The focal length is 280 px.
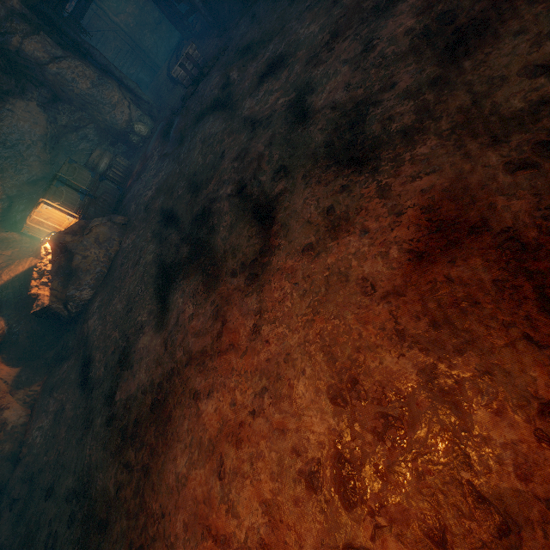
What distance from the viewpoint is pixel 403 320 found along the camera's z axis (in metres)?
2.08

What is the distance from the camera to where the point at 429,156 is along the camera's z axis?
8.18 ft

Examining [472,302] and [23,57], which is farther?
[23,57]

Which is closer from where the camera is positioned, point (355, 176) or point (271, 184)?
point (355, 176)

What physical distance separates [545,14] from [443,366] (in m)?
3.07

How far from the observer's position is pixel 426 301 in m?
2.03

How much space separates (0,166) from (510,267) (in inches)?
547

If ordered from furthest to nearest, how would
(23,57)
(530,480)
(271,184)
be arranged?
(23,57) > (271,184) > (530,480)

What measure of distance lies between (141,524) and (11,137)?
1261 cm

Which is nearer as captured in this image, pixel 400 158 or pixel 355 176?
pixel 400 158

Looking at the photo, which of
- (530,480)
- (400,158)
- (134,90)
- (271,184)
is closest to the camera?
(530,480)

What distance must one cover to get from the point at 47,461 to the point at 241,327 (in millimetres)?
5082

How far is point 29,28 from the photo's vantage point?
8.60 m

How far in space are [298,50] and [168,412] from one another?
21.8 ft

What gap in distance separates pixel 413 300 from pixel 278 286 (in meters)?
1.42

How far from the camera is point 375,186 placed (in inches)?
110

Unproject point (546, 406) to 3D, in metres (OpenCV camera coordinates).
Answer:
(1.45, 0.70, 1.47)

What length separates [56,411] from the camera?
224 inches

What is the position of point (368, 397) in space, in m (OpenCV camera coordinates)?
(0.69, 0.91, 2.04)

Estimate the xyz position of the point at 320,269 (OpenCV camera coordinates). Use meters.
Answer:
(0.47, -0.06, 2.79)

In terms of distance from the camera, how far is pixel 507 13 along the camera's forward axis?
260cm

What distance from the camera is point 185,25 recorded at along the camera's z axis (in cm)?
1291

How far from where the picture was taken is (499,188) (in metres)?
2.01
